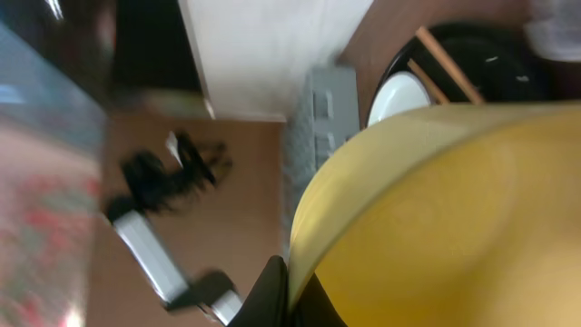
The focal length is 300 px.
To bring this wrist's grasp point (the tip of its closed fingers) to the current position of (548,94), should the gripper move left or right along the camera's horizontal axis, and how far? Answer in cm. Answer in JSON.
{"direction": "right", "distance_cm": 21.4}

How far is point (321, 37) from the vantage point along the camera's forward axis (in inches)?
27.35

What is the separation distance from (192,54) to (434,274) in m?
0.80

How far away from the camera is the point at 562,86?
0.23 m

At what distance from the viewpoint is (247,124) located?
1.20 m

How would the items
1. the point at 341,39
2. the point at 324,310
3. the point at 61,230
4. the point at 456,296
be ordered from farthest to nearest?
the point at 61,230 → the point at 341,39 → the point at 456,296 → the point at 324,310

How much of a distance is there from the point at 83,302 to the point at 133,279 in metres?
0.18

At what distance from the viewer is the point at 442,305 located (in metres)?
0.15

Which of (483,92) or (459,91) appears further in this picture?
(459,91)

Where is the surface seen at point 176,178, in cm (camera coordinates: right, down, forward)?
(-24.0, 3.3, 63.5)

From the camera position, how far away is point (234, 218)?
1127 millimetres

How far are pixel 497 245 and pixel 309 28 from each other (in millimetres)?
627

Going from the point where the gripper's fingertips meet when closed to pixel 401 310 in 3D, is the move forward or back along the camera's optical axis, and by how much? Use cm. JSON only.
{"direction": "forward", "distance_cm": 5.3}

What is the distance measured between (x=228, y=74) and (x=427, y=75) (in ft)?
2.04

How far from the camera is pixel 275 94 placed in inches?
39.37

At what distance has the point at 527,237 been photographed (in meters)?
0.13

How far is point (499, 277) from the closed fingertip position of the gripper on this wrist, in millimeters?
112

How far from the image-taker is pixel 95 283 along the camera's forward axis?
103.8 cm

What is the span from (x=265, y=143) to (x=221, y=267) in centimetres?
50.4

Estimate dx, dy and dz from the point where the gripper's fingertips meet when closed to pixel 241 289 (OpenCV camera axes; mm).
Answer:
(-173, 431, 993)

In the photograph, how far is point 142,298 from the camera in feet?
3.41

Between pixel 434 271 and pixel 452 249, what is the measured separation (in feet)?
0.05

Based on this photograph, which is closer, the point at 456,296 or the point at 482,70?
the point at 456,296

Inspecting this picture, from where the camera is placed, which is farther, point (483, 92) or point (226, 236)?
point (226, 236)

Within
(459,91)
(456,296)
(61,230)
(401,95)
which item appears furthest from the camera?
(61,230)

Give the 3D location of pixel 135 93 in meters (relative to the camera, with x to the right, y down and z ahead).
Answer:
(-0.530, -0.245, 1.022)

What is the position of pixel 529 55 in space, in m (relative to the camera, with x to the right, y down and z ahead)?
(0.212, -0.094, 0.256)
